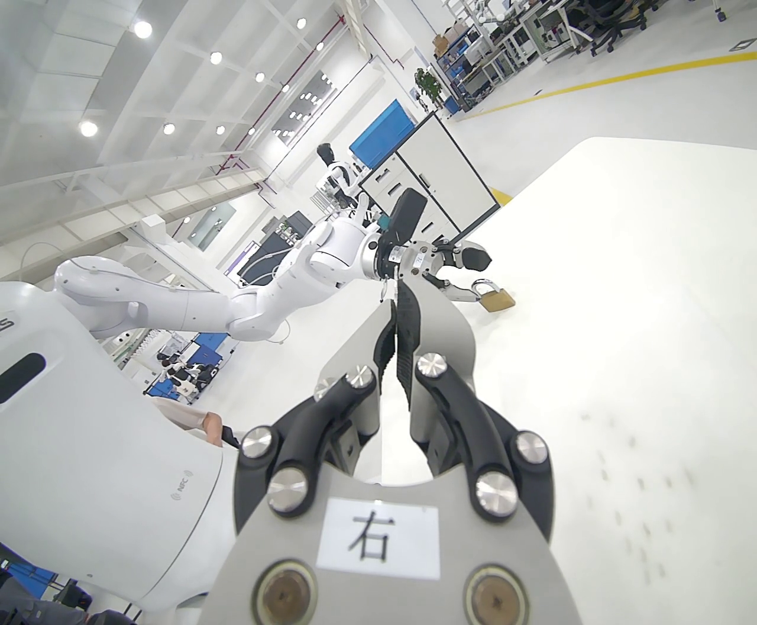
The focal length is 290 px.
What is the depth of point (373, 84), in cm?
556.2
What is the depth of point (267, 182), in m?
5.823
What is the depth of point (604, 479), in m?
0.203
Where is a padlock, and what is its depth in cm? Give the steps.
Position in the image: (495, 298)
Opposite edges: (476, 280), (505, 309)
Apparent size = sqrt((505 - 476)**2 + (309 - 280)**2) = 41 px
Physical size ~ 5.9 cm
Distance = focal length * physical size / apparent size = 290 * 5.9 / 41 = 41.7 cm
